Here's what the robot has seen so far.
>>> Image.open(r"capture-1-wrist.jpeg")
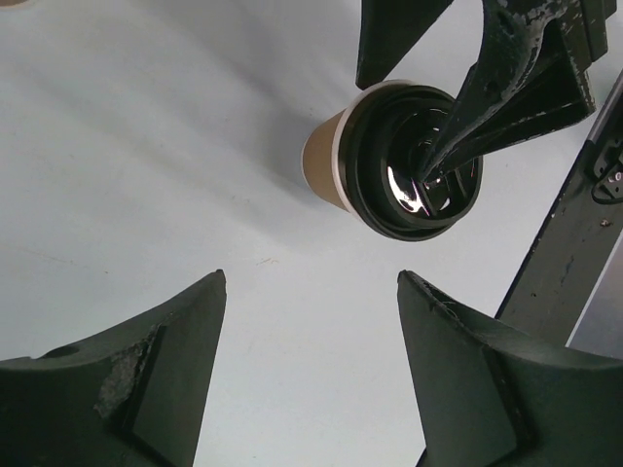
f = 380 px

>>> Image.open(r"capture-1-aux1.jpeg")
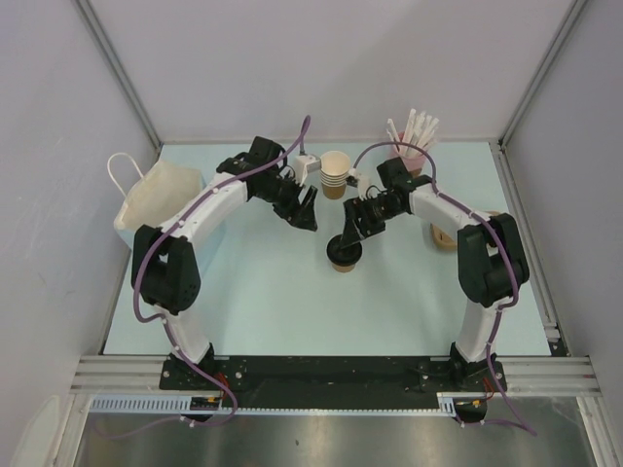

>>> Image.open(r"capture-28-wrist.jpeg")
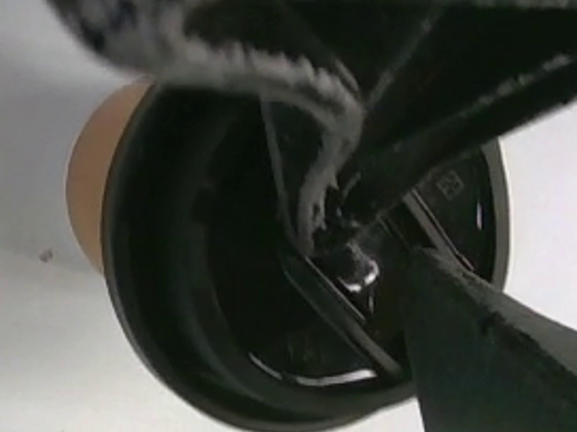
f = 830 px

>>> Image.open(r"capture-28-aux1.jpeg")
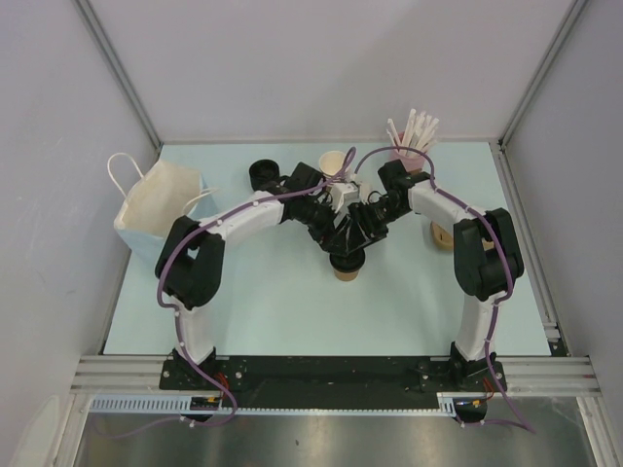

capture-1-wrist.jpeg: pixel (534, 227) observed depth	16.0 inches
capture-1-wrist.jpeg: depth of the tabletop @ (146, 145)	10.0 inches
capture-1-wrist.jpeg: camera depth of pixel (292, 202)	11.8 inches
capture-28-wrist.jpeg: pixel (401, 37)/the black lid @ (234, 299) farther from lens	the black lid @ (234, 299)
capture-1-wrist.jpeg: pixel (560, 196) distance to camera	16.5 inches
